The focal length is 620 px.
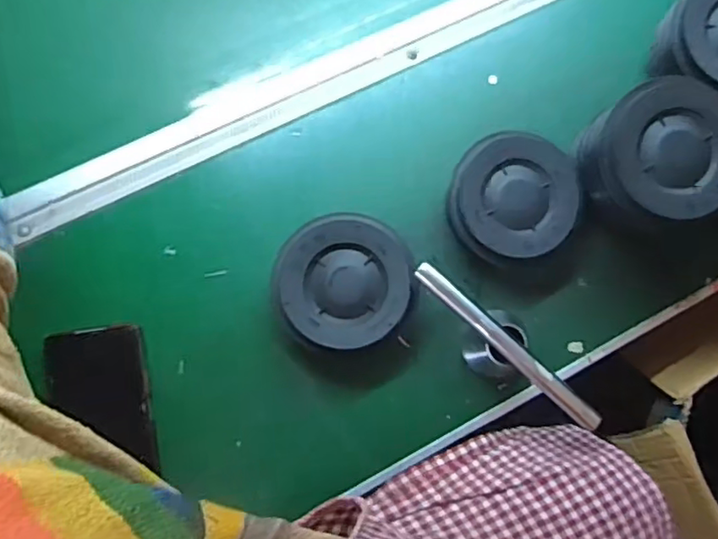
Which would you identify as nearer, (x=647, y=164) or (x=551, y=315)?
(x=647, y=164)

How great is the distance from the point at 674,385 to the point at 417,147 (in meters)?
0.362

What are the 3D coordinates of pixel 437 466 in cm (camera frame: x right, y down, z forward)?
(6.9, 17.1, 53.0)

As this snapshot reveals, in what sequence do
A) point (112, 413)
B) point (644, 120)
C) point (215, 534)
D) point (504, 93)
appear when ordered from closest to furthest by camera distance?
point (215, 534) → point (644, 120) → point (112, 413) → point (504, 93)

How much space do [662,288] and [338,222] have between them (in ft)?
1.071

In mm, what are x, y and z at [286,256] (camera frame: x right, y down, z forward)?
(-59, -11, 524)

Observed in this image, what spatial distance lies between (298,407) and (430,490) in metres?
0.141

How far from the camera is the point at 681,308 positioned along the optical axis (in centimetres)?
56.6

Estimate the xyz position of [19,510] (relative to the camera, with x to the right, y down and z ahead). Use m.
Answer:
(-0.106, 0.077, 0.210)

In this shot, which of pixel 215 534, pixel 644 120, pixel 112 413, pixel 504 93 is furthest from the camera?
pixel 504 93

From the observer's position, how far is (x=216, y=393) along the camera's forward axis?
56.4 cm

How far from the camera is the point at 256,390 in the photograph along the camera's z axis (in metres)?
0.568

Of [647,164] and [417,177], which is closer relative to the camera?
[647,164]

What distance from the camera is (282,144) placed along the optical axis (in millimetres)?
588

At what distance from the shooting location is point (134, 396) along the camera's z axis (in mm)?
549

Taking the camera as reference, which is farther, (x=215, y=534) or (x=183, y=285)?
(x=183, y=285)

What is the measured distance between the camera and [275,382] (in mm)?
570

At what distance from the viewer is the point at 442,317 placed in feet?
1.839

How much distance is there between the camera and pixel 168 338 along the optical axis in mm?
563

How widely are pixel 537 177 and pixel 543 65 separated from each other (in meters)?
0.135

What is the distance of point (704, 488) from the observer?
58.8 cm

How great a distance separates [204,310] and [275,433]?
12.7cm

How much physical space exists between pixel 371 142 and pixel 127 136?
8.94 inches
